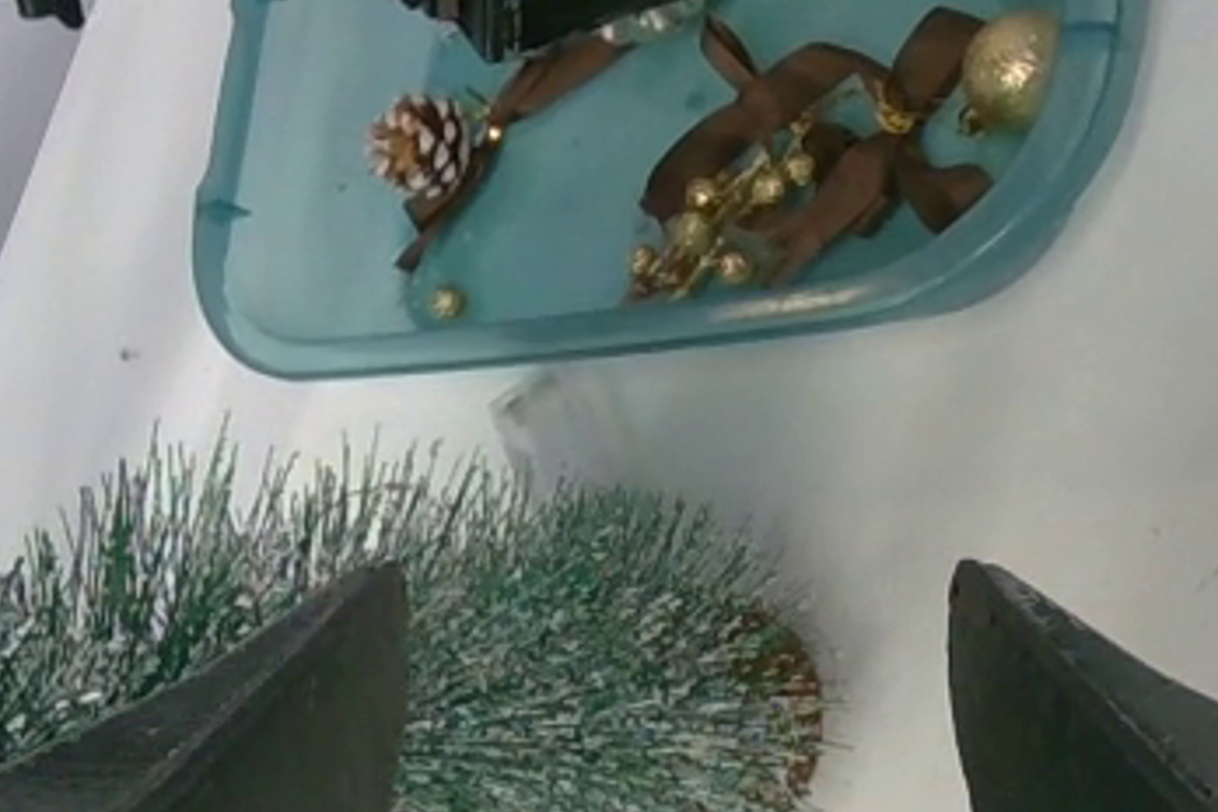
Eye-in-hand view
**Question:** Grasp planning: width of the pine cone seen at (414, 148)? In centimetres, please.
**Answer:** about 4.2 centimetres

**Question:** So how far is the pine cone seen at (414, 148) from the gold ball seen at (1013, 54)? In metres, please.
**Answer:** about 0.253 metres

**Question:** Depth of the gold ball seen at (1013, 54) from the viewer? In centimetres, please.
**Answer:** about 42.8 centimetres

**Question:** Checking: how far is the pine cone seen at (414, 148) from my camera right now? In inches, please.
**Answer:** about 22.2 inches

